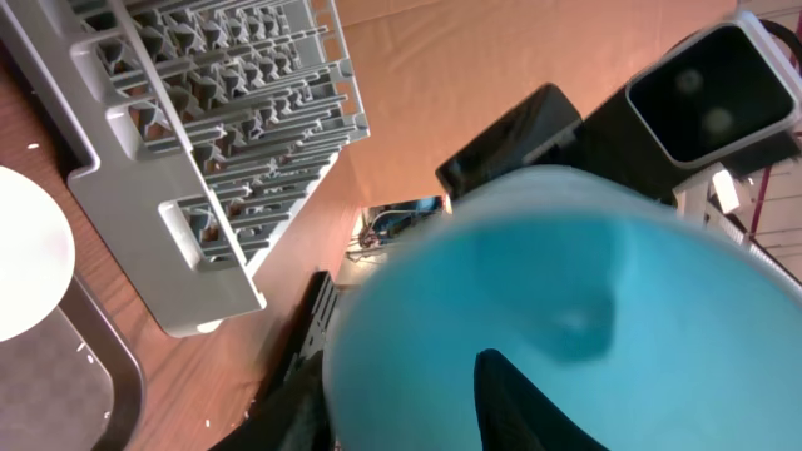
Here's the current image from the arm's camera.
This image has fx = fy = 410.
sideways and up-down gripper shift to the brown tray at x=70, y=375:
Left 0.225 m / down 0.138 m.
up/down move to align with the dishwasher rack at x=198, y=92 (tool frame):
Up 0.010 m.
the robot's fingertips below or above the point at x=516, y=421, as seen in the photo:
Above.
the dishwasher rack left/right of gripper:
Left.
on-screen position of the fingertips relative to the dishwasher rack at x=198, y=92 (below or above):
Below.
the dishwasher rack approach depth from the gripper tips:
0.383 m.
